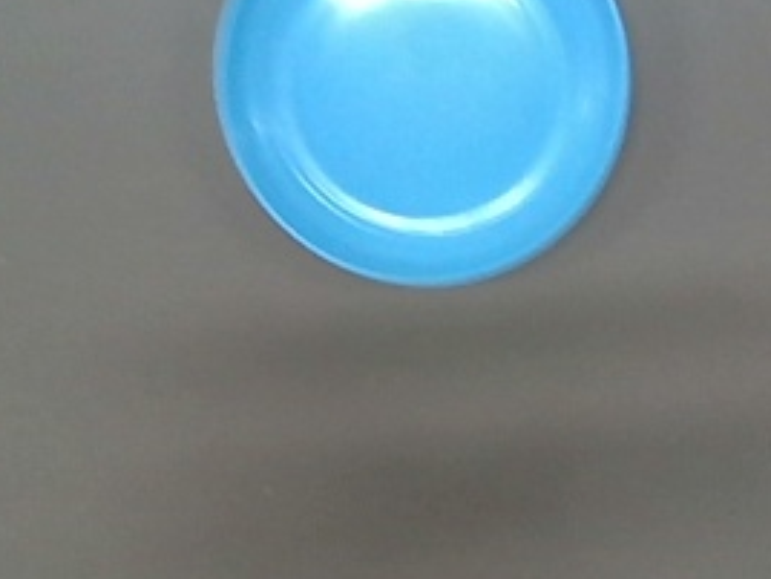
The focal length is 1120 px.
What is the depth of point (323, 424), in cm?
58.9
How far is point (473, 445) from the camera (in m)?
0.59
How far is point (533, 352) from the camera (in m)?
0.58
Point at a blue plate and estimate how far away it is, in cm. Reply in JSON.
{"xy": [424, 79], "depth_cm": 54.9}
